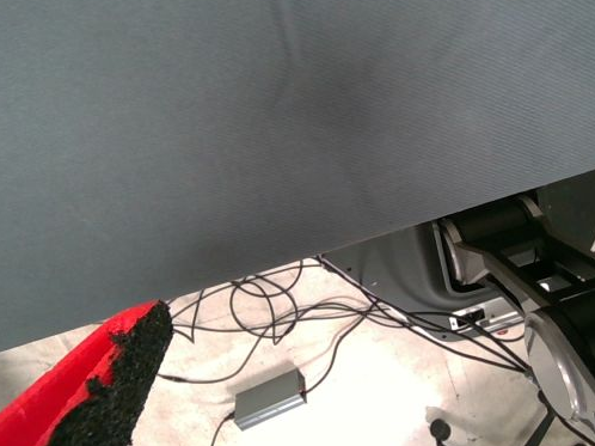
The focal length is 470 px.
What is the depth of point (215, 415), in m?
1.306
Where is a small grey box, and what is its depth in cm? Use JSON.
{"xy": [268, 399], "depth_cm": 124.7}
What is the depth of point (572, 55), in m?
0.149
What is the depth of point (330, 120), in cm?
14.6
